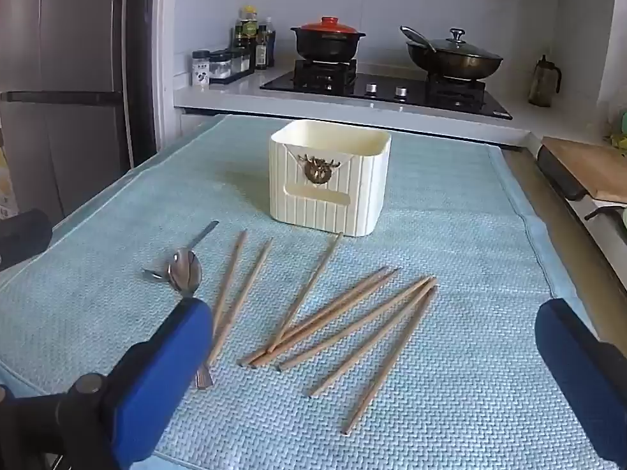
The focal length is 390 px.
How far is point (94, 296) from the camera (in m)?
0.365
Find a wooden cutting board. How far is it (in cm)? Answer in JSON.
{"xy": [610, 175], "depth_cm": 68.1}
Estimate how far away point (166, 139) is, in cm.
105.8
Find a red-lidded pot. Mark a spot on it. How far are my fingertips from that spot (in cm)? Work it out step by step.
Where the fingertips would meet: pixel (375, 291), depth: about 12.9 cm
Red-lidded pot: pixel (326, 40), depth: about 119.1 cm
Ahead = object depth - fingertip depth = 119.1 - 12.9 = 106.2 cm
Right of the fingertips: about -14.6 cm
Down from the fingertips: about -49.4 cm
Distance = sqrt(ahead^2 + right^2 + down^2) = sqrt(106.2^2 + (-14.6)^2 + (-49.4)^2) = 118.0 cm
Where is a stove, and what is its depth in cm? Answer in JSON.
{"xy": [309, 77], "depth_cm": 123.6}
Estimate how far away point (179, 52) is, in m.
1.031
